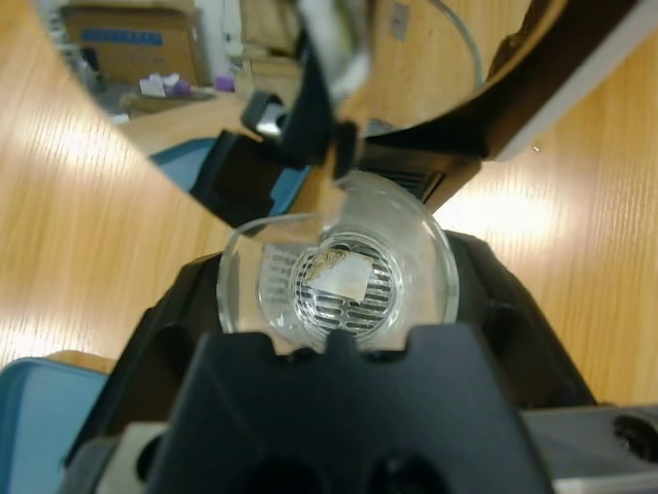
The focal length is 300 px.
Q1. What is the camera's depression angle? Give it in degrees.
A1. 80

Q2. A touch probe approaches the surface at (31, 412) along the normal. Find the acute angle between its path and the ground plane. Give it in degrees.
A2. 90

